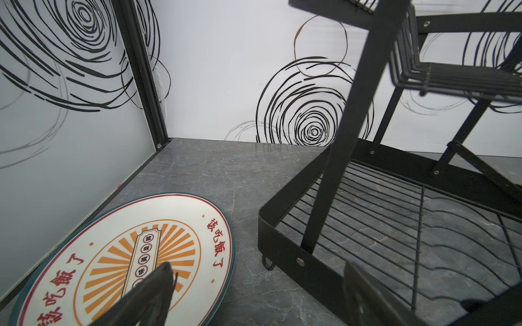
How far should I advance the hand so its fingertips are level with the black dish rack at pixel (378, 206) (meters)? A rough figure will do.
approximately 0.18 meters
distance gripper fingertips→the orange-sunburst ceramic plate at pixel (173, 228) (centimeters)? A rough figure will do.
approximately 20 centimeters
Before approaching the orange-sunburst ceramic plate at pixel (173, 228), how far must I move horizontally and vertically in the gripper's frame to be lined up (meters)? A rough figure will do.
left by 0.12 meters; down by 0.10 meters
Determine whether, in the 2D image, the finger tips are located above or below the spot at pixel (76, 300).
above
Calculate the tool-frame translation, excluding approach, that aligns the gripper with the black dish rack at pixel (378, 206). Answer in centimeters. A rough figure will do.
right by 20 centimeters; down by 10 centimeters
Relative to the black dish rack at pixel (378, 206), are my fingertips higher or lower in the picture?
lower
